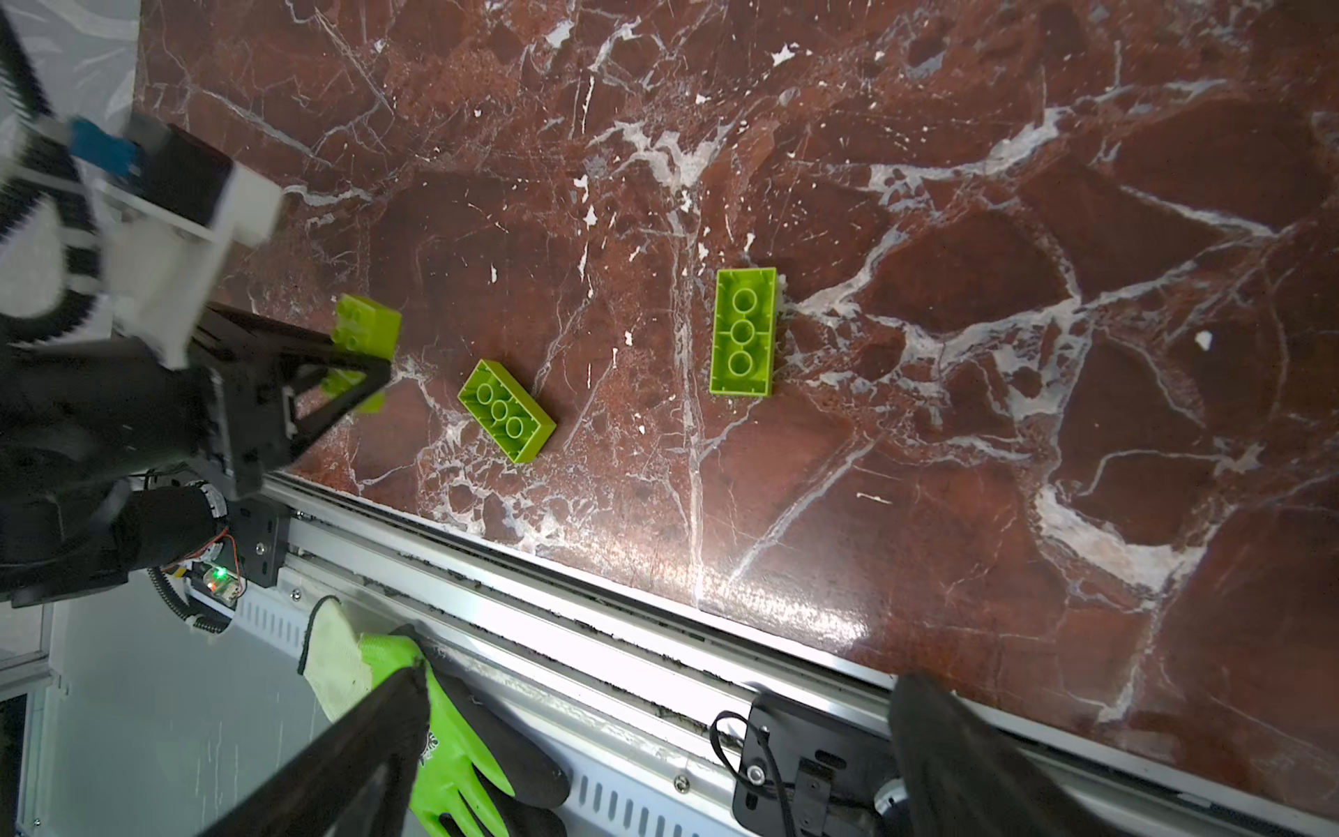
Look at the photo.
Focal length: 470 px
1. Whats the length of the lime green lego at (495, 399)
7.0 centimeters
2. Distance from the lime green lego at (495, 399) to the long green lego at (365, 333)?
8.5 centimeters
